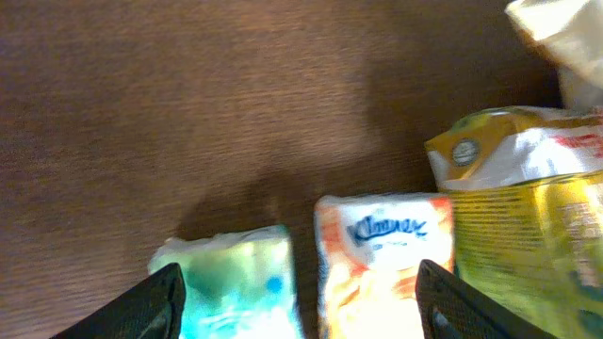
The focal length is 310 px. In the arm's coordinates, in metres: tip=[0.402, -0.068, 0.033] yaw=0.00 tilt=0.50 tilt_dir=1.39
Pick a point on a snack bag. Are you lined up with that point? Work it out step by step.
Snack bag: pixel (382, 232)
Where the gripper would land: (295, 263)
Offset right in the image ≈ 0.030 m
Offset up in the image ≈ 0.012 m
Image right, in the arm's axes = (cos(yaw), sin(yaw)) = (cos(0.00), sin(0.00)) = (1.000, 0.000)
Image up, in the arm's axes = (-sin(yaw), cos(yaw)) = (0.000, 1.000)
Move = offset right * image right + offset up * image up = 0.030 * (1.000, 0.000) + 0.012 * (0.000, 1.000) = (0.030, 0.012) m
Goal = tip + move = (0.402, -0.068) + (0.030, 0.012) = (0.432, -0.056) m
Distance to move = sqrt(0.030^2 + 0.012^2) = 0.032 m
Lined up (within 0.02 m)? 0.032 >= 0.02, so no
